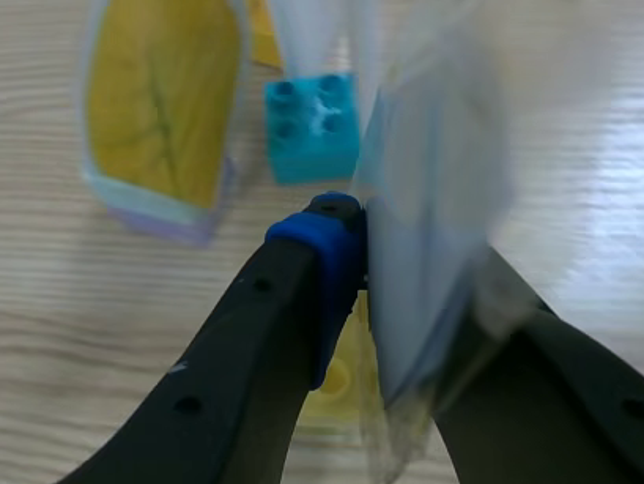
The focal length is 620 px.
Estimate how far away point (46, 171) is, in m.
0.24
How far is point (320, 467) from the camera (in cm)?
18.1
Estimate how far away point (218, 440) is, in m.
0.07
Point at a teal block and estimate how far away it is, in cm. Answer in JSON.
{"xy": [312, 125], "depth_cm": 21.0}
